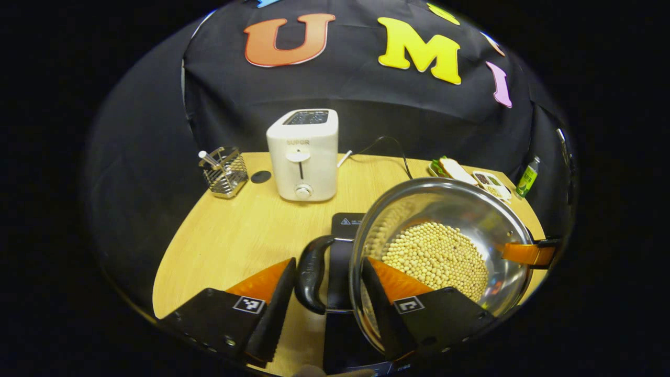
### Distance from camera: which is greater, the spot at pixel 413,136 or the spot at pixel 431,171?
The spot at pixel 413,136.

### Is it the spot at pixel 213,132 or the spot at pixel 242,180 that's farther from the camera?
The spot at pixel 213,132.

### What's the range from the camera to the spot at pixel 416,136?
54.7 centimetres.

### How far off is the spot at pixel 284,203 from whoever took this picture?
33.2 centimetres.

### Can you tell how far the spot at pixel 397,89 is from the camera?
44.0 centimetres.

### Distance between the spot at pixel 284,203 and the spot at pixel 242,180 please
13.3 centimetres.

